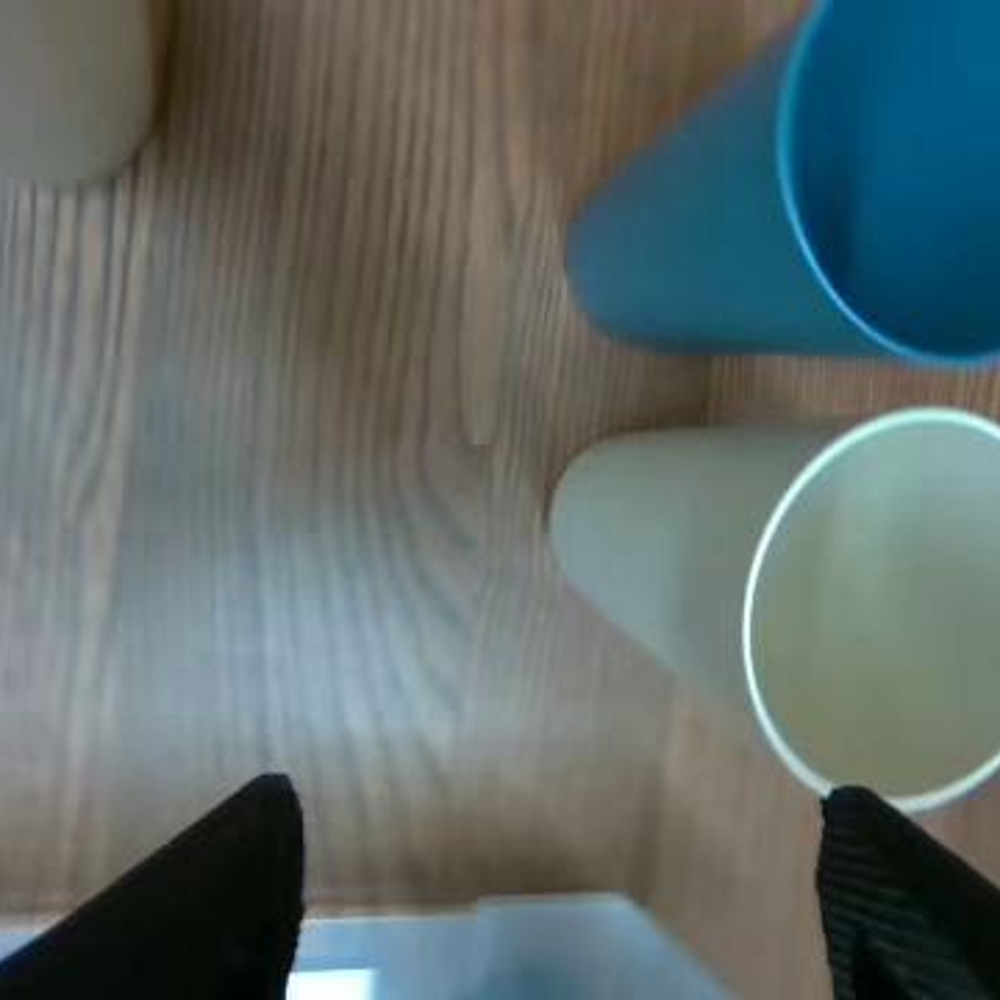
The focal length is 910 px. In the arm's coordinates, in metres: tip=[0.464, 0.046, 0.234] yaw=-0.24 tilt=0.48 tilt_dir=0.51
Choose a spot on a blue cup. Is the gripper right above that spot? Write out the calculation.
Blue cup: pixel (865, 209)
Where the gripper would land: (320, 508)
Offset right in the image ≈ 0.155 m
Offset up in the image ≈ 0.099 m
Image right, in the arm's axes = (cos(yaw), sin(yaw)) = (cos(-0.24), sin(-0.24)) = (0.971, -0.238)
Image up, in the arm's axes = (-sin(yaw), cos(yaw)) = (0.238, 0.971)
Move = offset right × image right + offset up × image up = 0.155 × (0.971, -0.238) + 0.099 × (0.238, 0.971) = (0.174, 0.059) m
Goal = tip + move = (0.464, 0.046) + (0.174, 0.059) = (0.638, 0.105) m
Distance to move = √(0.174² + 0.059²) = 0.184 m
Lined up (within 0.02 m)? 0.184 ≥ 0.02, so no
